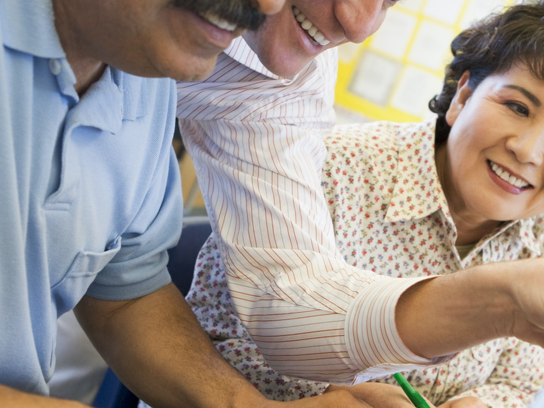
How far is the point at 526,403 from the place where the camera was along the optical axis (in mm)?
1339

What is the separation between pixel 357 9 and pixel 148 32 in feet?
1.40

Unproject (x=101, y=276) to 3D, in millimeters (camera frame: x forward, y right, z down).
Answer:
(985, -194, 83)

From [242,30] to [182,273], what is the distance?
0.60m

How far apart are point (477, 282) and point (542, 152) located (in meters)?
0.63

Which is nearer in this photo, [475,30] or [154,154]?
[154,154]

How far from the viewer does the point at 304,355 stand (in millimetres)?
1073

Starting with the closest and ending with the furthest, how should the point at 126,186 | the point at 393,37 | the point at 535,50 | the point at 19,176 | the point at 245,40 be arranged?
the point at 19,176 → the point at 126,186 → the point at 245,40 → the point at 535,50 → the point at 393,37

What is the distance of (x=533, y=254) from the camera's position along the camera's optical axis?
147 cm

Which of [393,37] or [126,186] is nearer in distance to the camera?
[126,186]

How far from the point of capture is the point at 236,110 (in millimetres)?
1177

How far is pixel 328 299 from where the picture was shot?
1044 millimetres

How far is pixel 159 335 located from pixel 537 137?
2.49 ft

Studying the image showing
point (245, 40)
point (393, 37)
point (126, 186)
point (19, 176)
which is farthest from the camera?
point (393, 37)

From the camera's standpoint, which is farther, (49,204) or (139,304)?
(139,304)

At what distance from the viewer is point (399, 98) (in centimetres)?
423

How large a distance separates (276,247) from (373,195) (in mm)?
301

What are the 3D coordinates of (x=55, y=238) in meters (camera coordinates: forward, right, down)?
(0.84, -0.21, 0.03)

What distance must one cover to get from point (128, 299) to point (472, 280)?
1.31 ft

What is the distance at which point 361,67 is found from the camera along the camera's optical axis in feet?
14.0

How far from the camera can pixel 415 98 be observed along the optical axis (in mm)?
4229

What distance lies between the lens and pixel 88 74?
84 centimetres

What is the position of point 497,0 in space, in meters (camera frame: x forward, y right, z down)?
(4.18, 1.13, -1.02)
